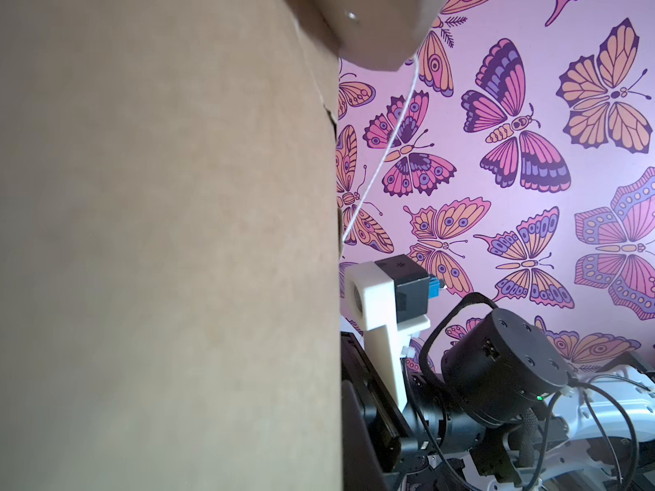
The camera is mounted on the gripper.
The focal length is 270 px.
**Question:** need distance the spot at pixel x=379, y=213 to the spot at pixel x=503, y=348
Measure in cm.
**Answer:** 56.1 centimetres

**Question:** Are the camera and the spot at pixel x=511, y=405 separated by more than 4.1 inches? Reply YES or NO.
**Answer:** YES

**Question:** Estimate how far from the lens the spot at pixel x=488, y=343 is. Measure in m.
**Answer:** 0.195 metres

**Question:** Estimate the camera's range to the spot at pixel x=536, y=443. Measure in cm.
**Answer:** 23.7 centimetres

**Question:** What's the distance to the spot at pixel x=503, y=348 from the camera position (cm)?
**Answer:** 18.6 centimetres

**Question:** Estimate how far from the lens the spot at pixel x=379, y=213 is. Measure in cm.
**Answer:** 72.7 centimetres

